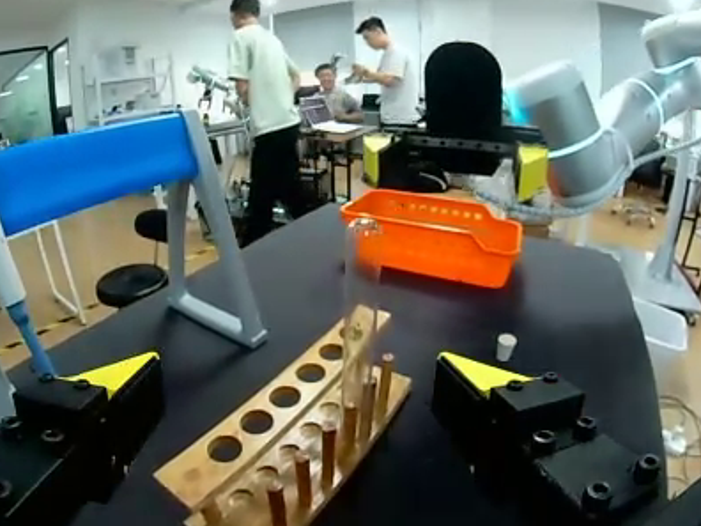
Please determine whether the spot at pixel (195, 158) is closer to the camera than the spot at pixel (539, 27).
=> yes
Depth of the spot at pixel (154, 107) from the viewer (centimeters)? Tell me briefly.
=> It's 416.0 centimeters away.
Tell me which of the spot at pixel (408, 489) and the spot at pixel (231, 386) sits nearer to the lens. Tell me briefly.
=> The spot at pixel (408, 489) is the nearer one.
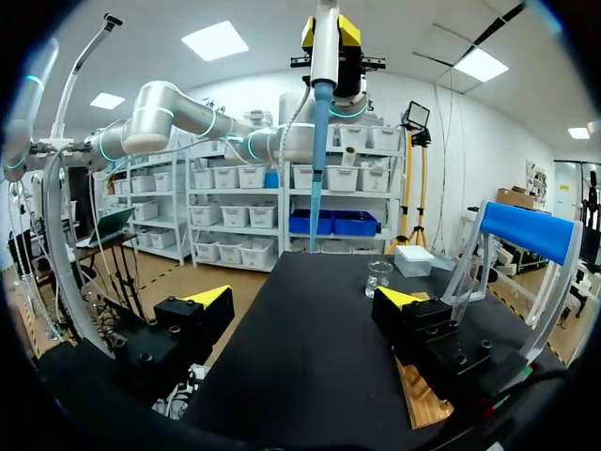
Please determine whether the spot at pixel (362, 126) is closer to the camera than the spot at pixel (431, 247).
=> yes
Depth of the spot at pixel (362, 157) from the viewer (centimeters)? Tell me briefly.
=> It's 190.5 centimeters away.
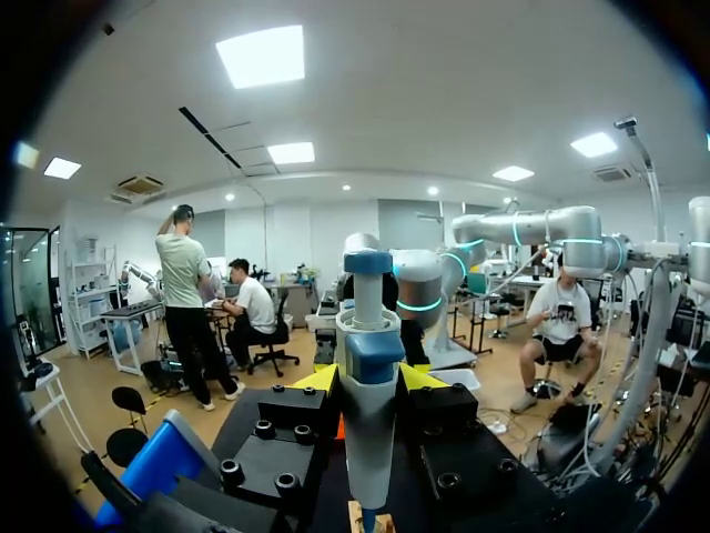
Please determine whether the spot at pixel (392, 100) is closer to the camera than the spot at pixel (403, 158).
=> yes
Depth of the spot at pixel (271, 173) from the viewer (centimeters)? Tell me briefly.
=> It's 338.5 centimeters away.
